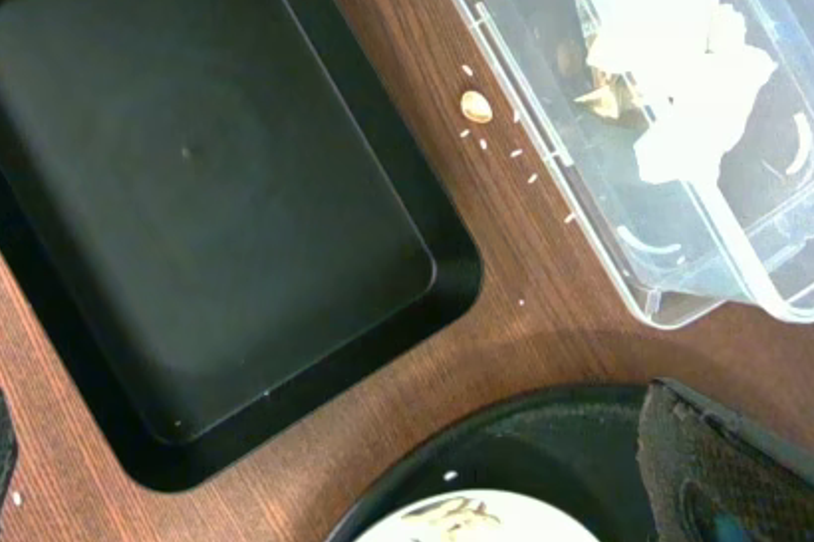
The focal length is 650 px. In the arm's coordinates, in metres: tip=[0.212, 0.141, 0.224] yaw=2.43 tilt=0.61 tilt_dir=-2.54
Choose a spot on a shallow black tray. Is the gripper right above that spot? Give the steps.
Shallow black tray: at (199, 179)
Going straight down, the gripper lands at: (243, 316)
Error right in the image ≈ -0.025 m
Error up in the image ≈ 0.069 m
Image right, in the arm's axes = (cos(yaw), sin(yaw)) = (cos(2.43), sin(2.43)) = (-0.757, 0.653)
Image up, in the arm's axes = (-sin(yaw), cos(yaw)) = (-0.653, -0.757)
Move = error right × image right + error up × image up = -0.025 × (-0.757, 0.653) + 0.069 × (-0.653, -0.757) = (-0.026, -0.069) m
New position = tip + move = (0.212, 0.141) + (-0.026, -0.069) = (0.186, 0.072) m
Length of the move = √((-0.026)² + (-0.069)²) = 0.074 m
Lined up (within 0.02 m)? 0.074 ≥ 0.02, so no
